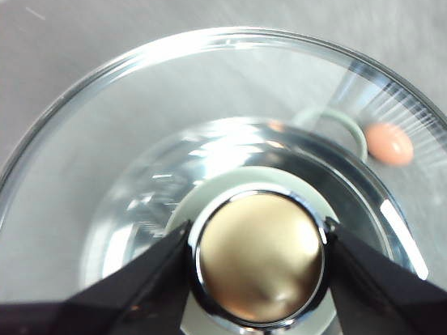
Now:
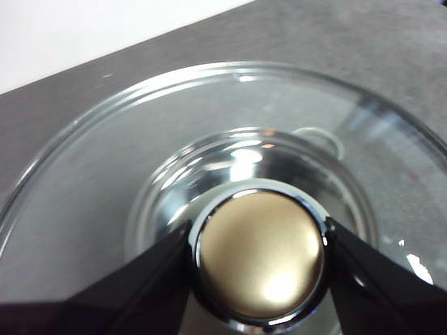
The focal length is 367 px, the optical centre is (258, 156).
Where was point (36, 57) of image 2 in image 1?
out of view
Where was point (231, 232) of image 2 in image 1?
moved
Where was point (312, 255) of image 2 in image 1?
moved
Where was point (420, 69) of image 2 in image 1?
out of view
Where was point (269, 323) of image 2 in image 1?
moved
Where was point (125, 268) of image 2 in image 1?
on the gripper
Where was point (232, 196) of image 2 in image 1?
moved
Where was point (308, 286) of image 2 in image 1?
moved
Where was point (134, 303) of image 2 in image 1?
on the gripper
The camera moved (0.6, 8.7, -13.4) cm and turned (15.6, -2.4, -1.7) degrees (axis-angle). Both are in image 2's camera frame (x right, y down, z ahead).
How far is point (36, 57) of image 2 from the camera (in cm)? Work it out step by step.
Same point in image 1: out of view, so can't triangulate
Depth ≈ 60.6 cm
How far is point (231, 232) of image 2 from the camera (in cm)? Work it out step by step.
Same point in image 1: it moved, so can't triangulate
Depth ≈ 10.7 cm
